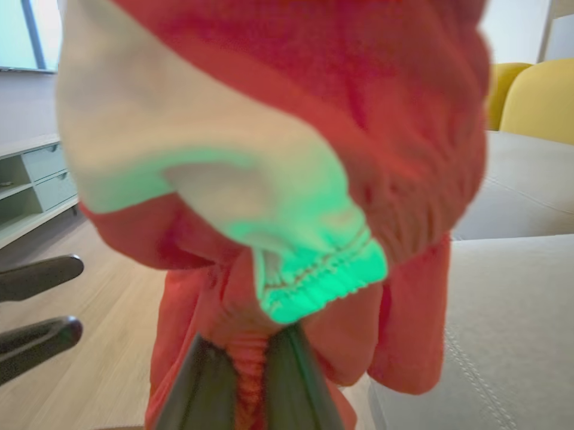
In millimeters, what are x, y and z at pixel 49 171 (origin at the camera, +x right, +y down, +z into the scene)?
(-1205, -225, 1343)

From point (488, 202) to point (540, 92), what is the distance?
944 millimetres

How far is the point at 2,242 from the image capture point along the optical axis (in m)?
1.060

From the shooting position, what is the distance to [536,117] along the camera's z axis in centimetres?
142.6

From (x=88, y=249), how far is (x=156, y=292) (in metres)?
0.600

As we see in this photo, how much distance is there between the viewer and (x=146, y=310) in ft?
3.027

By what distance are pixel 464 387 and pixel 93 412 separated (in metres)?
0.732

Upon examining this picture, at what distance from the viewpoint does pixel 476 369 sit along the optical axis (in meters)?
0.315

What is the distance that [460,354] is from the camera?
338 mm

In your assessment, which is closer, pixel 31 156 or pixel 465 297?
pixel 465 297

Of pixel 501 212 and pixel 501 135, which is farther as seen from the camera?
pixel 501 135

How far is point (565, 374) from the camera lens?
27.7cm

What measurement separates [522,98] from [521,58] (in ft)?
2.068

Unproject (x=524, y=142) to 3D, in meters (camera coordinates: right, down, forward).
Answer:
(0.874, -0.270, 1.186)

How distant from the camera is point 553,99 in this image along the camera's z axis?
1.335 meters

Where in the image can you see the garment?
(404,119)

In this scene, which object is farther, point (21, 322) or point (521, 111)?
point (521, 111)

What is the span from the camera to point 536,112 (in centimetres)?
142.6
